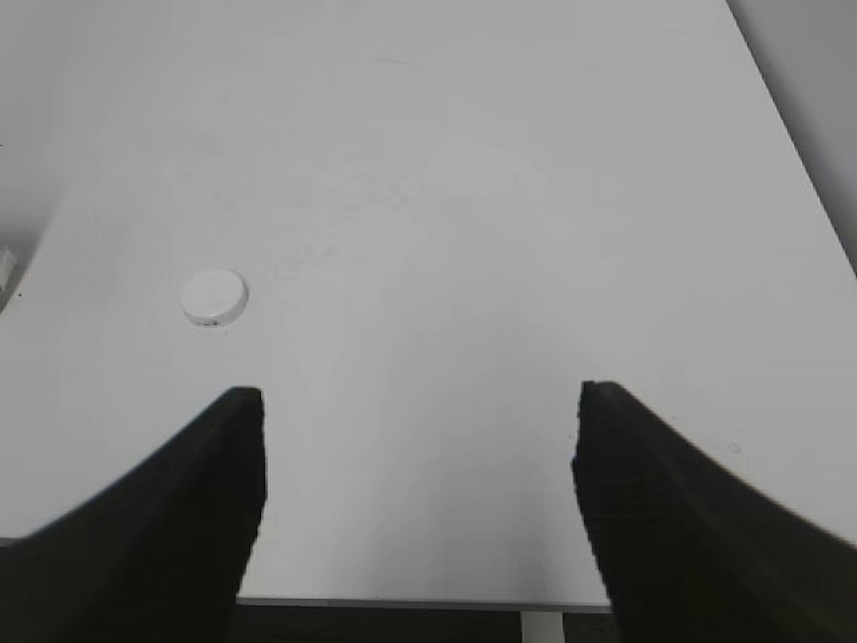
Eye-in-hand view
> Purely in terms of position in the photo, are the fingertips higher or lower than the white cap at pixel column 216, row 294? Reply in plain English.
In the photo, the fingertips appear lower than the white cap at pixel column 216, row 294.
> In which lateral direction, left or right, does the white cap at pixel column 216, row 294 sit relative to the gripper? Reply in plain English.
Looks like left.
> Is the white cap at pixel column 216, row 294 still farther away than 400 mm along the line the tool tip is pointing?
No
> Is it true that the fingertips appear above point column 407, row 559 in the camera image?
Yes.
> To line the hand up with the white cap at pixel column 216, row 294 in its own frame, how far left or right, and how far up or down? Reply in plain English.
Move 125 mm to the left and 94 mm down.
